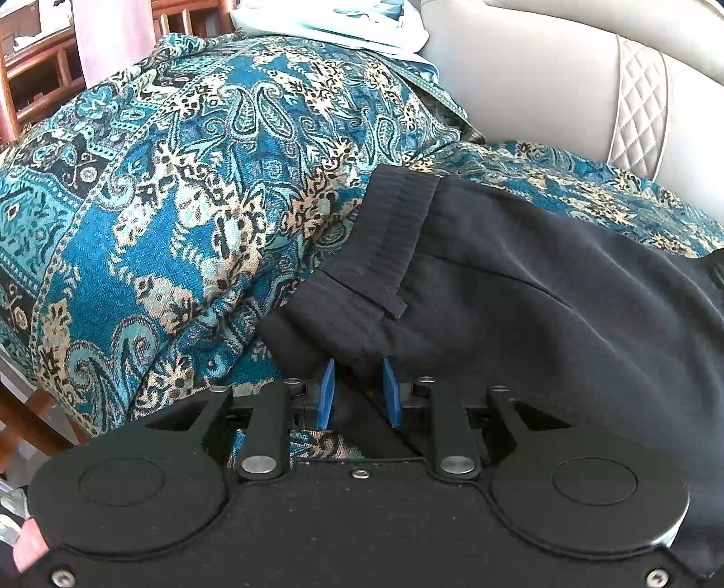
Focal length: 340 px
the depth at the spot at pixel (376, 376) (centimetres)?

15.7 centimetres

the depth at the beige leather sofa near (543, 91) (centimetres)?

37.9 centimetres

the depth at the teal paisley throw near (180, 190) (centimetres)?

19.8 centimetres

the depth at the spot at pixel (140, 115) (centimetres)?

19.7 centimetres

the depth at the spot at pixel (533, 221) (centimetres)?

20.6 centimetres

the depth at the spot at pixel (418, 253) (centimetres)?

20.2 centimetres

